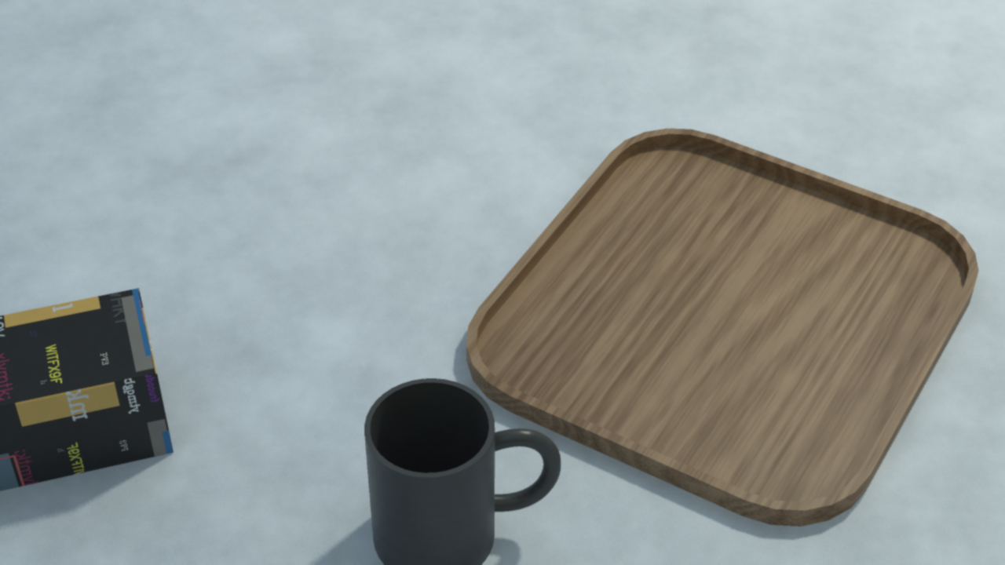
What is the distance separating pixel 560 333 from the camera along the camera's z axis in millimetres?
1046

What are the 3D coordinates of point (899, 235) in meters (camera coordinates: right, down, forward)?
(0.264, -0.031, 1.112)

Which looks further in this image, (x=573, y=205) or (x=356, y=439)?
(x=573, y=205)

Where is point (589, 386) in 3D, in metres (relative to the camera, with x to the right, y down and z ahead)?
(0.053, 0.063, 1.014)

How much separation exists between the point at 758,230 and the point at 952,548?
0.889 feet

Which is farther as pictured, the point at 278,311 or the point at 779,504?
the point at 278,311

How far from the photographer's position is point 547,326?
1050 millimetres

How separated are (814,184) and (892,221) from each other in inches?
2.29

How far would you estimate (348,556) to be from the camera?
0.93 metres

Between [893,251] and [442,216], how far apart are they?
301 mm

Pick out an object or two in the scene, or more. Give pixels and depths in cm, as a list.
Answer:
- tray (726, 323): 105.3 cm

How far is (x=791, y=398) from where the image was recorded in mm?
1008

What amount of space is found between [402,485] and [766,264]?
1.128 ft

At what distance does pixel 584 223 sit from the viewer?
3.672ft

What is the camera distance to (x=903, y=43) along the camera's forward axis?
127.0 cm

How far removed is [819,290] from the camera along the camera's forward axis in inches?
42.29

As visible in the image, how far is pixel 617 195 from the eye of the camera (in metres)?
1.14

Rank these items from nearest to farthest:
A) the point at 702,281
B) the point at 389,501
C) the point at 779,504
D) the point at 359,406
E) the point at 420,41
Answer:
1. the point at 389,501
2. the point at 779,504
3. the point at 359,406
4. the point at 702,281
5. the point at 420,41
